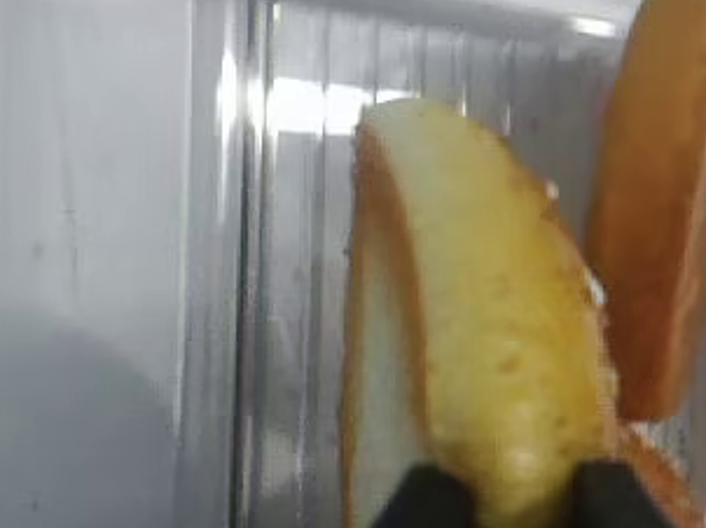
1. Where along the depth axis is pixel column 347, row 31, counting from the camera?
The camera is 0.252 metres from pixel column 347, row 31.
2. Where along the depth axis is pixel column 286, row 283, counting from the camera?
The camera is 0.244 metres from pixel column 286, row 283.
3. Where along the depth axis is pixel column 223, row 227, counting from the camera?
The camera is 0.241 metres from pixel column 223, row 227.
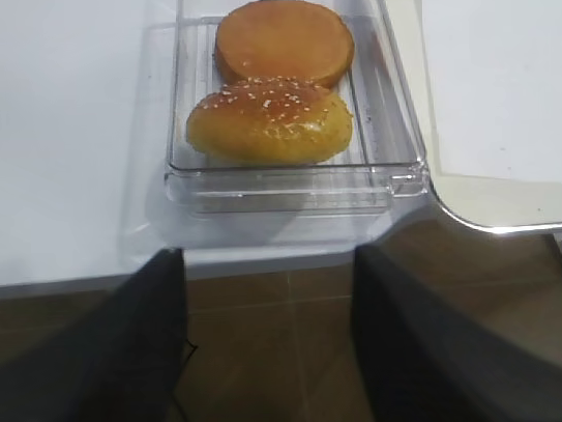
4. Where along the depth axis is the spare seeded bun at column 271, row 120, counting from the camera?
The camera is 0.250 metres from the spare seeded bun at column 271, row 120.
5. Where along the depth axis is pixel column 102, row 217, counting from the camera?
The camera is 0.291 metres from pixel column 102, row 217.
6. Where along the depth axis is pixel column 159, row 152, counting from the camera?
The camera is 0.315 metres from pixel column 159, row 152.
